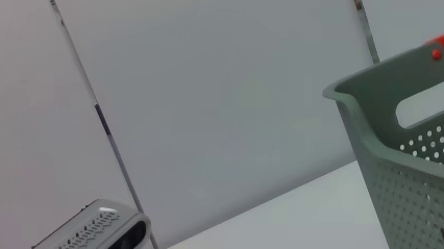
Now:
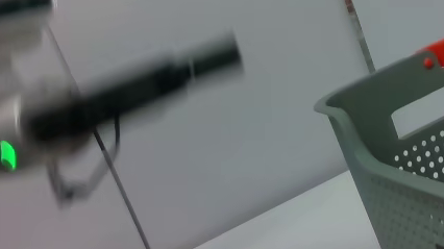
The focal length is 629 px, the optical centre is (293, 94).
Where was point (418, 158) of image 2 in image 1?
[423, 148]
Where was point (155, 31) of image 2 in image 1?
[164, 19]
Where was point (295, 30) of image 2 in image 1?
[302, 23]
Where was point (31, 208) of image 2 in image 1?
[36, 191]
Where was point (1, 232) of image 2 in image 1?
[6, 214]
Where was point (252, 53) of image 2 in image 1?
[259, 44]
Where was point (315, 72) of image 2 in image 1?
[321, 65]
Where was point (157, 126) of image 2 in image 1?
[163, 114]
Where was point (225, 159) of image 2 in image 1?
[229, 149]
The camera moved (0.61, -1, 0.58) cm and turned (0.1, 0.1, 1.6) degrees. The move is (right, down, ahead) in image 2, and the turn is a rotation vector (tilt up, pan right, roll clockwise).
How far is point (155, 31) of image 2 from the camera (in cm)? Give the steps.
Match in image 1: (164, 19)
Lens distortion: small
With the camera's turn undone = (164, 19) rotated by (-0.1, -0.1, -1.6) degrees = (161, 24)
Parallax in y = 24 − 31 = -7 px, too small to triangulate
Depth by eye ≈ 83.8 cm
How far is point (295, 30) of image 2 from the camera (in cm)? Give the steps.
Match in image 1: (302, 23)
Lens distortion: small
With the camera's turn undone = (302, 23) rotated by (-0.1, -0.1, -1.6) degrees = (299, 24)
Parallax in y = 24 − 30 = -6 px, too small to triangulate
Depth by eye ≈ 89.5 cm
